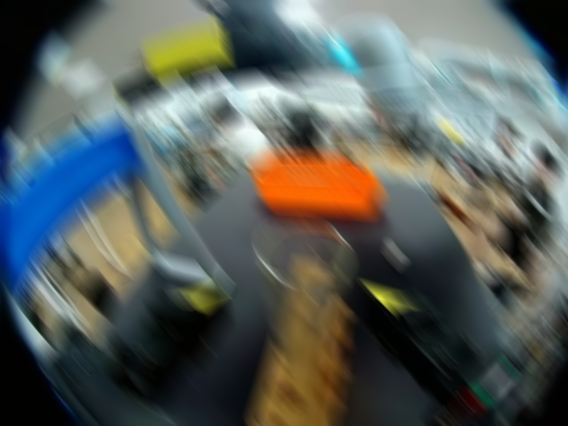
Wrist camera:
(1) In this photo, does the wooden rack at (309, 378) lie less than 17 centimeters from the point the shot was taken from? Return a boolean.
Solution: True
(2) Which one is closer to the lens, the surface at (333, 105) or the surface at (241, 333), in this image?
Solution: The surface at (241, 333).
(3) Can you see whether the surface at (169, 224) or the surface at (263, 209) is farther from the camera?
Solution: The surface at (169, 224).
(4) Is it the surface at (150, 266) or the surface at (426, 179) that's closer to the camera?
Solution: The surface at (150, 266).
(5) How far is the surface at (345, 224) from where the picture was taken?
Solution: 38.8 centimeters.
